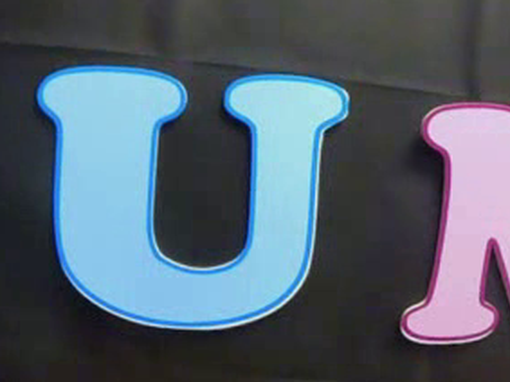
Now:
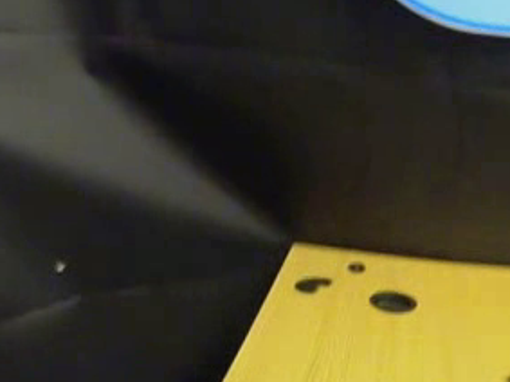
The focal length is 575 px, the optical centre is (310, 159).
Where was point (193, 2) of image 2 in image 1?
out of view
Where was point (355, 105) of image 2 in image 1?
[71, 378]
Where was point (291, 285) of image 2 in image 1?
out of view
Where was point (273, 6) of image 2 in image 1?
out of view
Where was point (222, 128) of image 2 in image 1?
out of view
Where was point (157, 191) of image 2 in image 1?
out of view
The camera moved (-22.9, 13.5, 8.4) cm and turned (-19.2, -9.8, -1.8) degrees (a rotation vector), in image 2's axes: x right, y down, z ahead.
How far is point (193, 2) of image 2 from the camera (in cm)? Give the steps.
In image 1: out of view, so can't triangulate
Estimated depth ≈ 58.8 cm
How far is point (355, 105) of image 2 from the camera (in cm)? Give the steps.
In image 1: (71, 378)
Lens distortion: too large to triangulate
Estimated depth ≈ 62.4 cm
